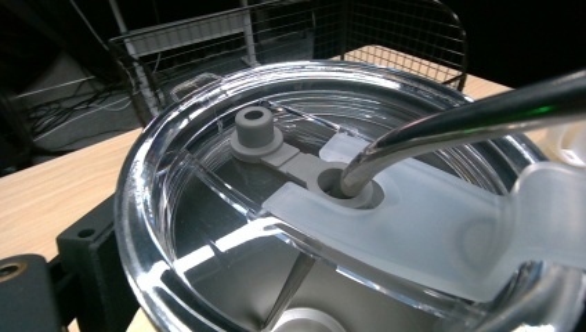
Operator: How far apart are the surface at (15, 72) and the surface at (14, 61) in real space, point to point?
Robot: 6.6 cm
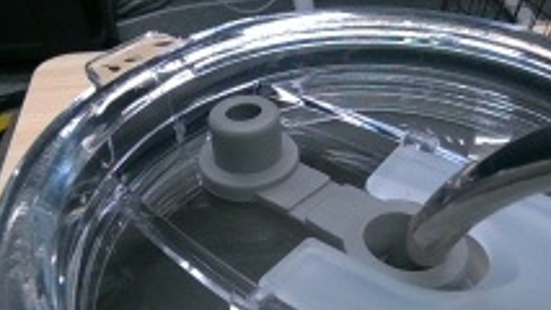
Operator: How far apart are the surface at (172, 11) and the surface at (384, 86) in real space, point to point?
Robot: 196.5 cm
